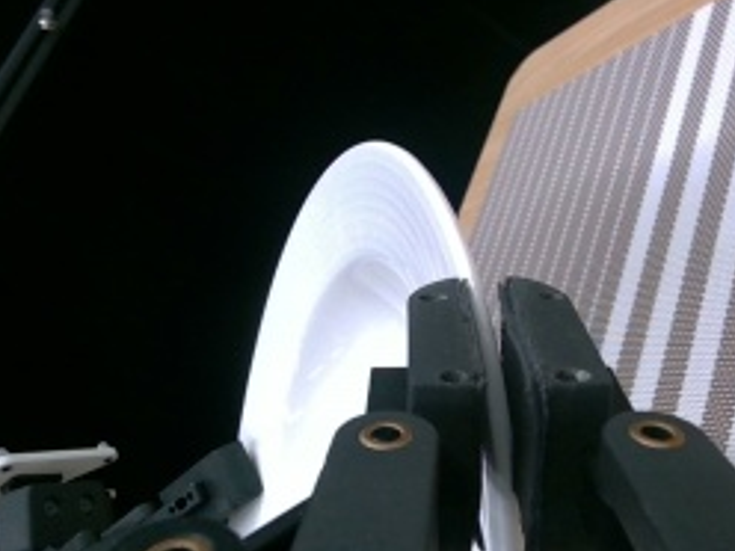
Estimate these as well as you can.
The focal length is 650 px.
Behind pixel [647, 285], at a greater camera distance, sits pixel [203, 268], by 0.826 m.
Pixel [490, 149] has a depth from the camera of 0.451 m.
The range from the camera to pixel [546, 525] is 0.074 m.
